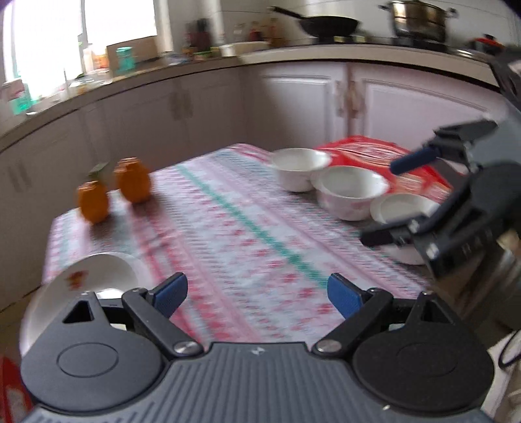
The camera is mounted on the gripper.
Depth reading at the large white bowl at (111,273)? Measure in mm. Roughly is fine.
The camera sees the large white bowl at (111,273) at a depth of 266 mm.
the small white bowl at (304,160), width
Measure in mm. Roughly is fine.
The real width of the small white bowl at (304,160) is roughly 81 mm.
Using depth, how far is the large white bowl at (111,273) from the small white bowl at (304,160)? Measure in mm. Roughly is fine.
Taking depth into account, the large white bowl at (111,273) and the small white bowl at (304,160) are 390 mm apart.
